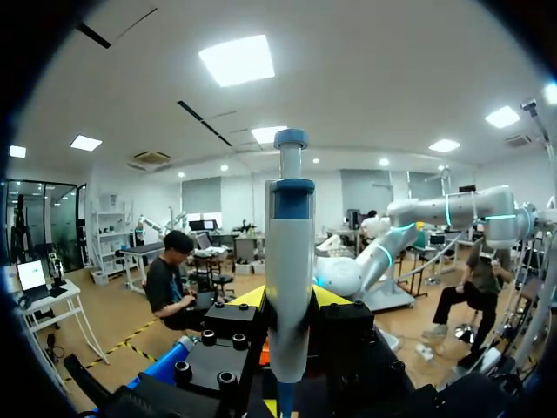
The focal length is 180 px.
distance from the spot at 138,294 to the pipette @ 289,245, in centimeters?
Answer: approx 352.0 centimeters
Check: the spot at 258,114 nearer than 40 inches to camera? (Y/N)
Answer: N
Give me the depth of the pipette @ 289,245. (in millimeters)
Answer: 87 millimeters.
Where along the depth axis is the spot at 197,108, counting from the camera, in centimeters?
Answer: The camera is 183.9 centimeters from the spot at 197,108.
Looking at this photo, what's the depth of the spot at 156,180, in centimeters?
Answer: Estimated at 456.8 centimeters.
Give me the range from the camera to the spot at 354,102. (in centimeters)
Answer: Close to 192.7 centimeters.
